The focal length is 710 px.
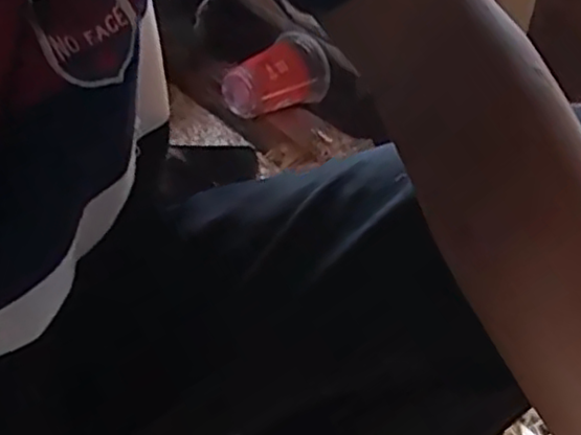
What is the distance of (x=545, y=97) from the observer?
273 millimetres

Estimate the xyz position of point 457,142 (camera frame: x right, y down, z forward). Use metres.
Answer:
(0.067, -0.030, 0.287)

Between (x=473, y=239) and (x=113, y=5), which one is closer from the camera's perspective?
(x=113, y=5)

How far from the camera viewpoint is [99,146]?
0.288m

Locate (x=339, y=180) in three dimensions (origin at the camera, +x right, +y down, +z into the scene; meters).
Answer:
(0.027, -0.020, 0.387)

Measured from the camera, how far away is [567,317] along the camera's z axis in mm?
262

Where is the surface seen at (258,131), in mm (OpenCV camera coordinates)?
(-36, -96, 796)

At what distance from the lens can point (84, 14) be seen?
0.241 metres

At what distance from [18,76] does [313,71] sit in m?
0.600

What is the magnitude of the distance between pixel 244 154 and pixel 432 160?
1.663 feet

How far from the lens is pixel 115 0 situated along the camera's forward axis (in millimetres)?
243

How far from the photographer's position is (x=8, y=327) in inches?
12.42

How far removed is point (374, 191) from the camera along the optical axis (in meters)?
0.370

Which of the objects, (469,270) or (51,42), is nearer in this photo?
(51,42)

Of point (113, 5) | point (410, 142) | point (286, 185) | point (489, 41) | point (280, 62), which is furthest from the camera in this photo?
point (280, 62)

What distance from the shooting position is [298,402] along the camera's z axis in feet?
1.747

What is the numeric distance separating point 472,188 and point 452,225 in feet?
0.065

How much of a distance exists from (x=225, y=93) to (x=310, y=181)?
1.398ft

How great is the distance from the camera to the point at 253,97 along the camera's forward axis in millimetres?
776

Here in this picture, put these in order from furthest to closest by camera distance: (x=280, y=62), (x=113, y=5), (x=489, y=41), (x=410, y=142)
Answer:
(x=280, y=62) > (x=410, y=142) > (x=489, y=41) > (x=113, y=5)

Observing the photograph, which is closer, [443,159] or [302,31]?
[443,159]

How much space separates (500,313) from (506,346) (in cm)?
1.5
